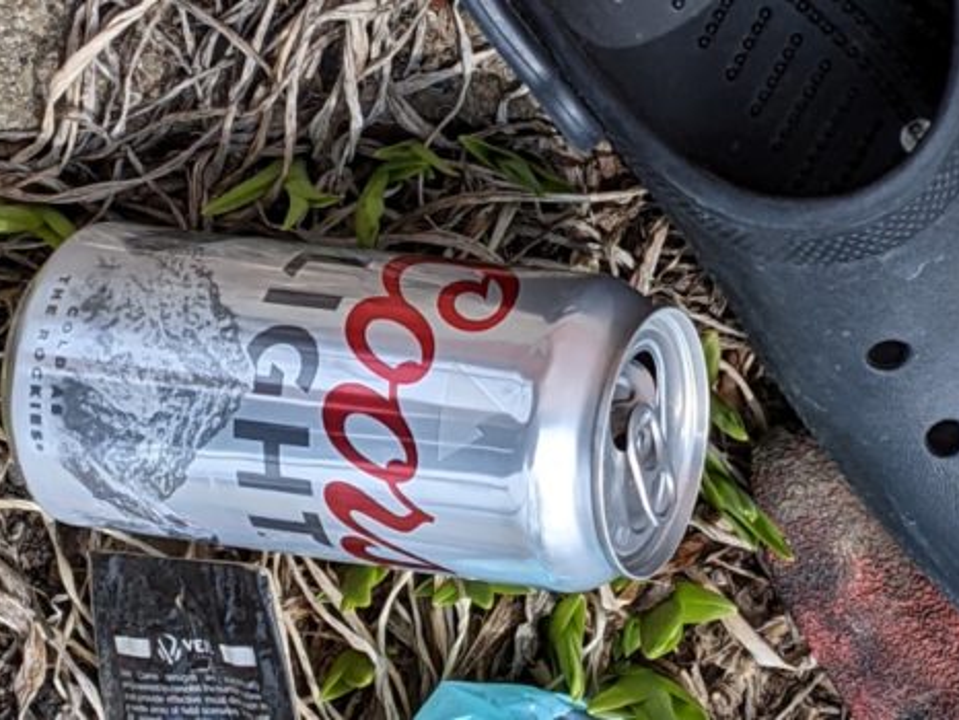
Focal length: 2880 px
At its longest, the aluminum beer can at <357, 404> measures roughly 11.7cm.
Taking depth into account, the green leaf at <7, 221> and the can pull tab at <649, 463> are 12.7cm apart.
